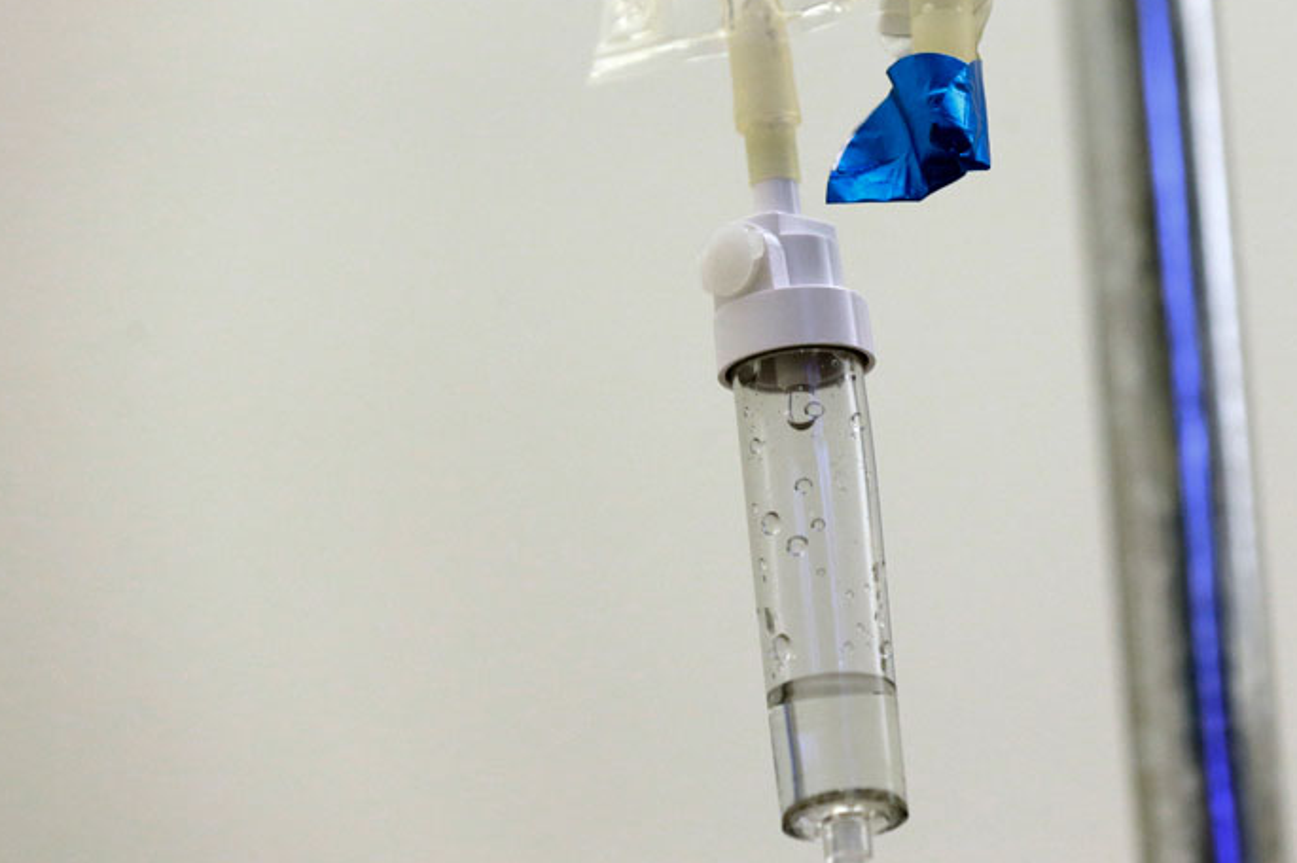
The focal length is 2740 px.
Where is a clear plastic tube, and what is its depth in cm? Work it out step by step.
Location: (820, 589)
Opposite edges: (796, 352), (843, 816)
Size in pixels = √((843 - 796)² + (816 - 352)²) = 466 px
Actual size ≈ 6.0 cm
Depth = focal length · actual size / size in pixels = 2740 · 6.0 / 466 = 35.3 cm
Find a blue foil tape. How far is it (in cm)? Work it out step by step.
Location: (915, 133)
Opposite edges: (826, 203), (979, 70)
Size in pixels = √((979 - 826)² + (203 - 70)²) = 203 px
Actual size ≈ 2.6 cm
Depth = focal length · actual size / size in pixels = 2740 · 2.6 / 203 = 35.1 cm
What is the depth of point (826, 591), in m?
0.350
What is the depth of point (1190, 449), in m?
0.419
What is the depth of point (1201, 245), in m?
0.415
